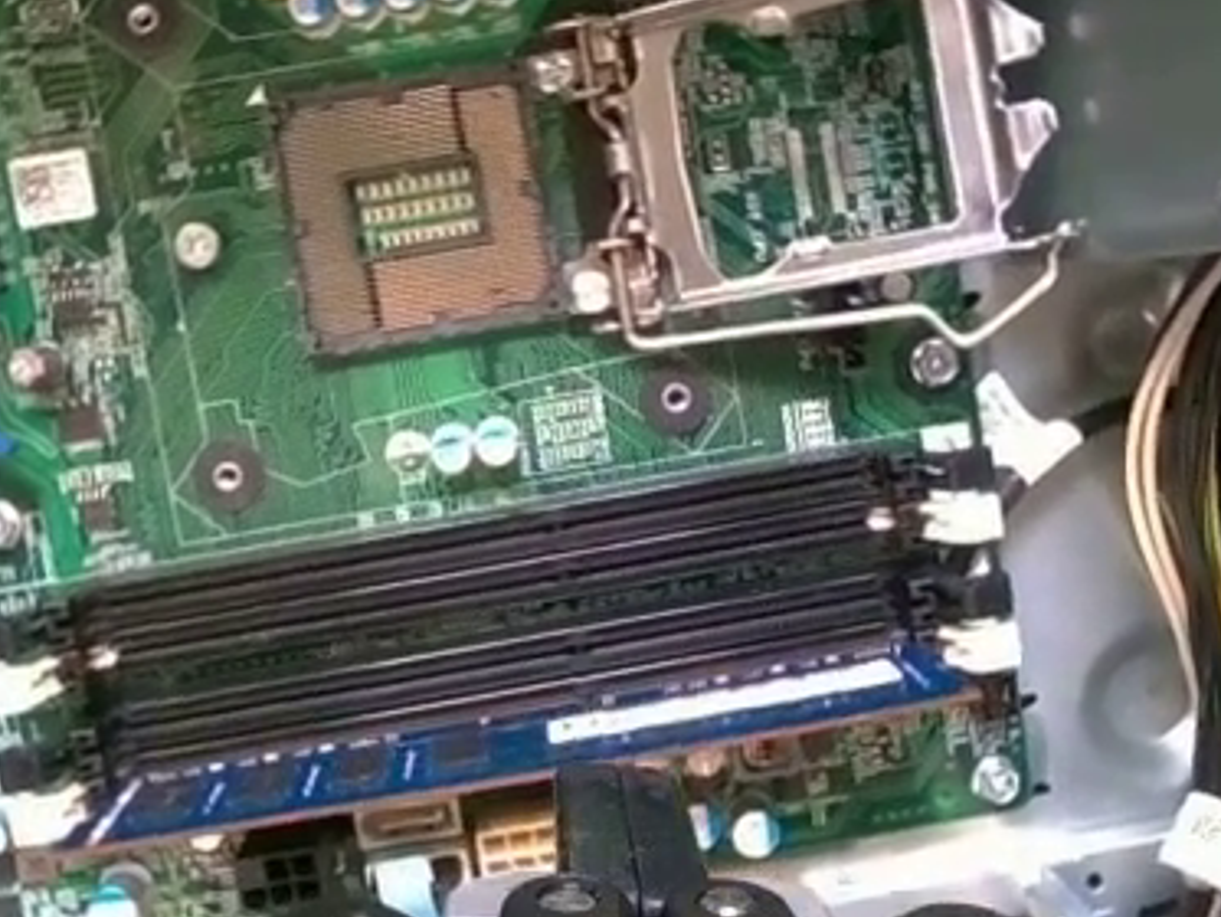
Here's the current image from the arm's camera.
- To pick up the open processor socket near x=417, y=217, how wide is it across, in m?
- 0.040 m
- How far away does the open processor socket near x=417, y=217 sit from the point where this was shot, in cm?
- 21.0 cm
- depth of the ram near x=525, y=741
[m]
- 0.194 m
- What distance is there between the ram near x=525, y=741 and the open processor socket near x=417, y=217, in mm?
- 84 mm
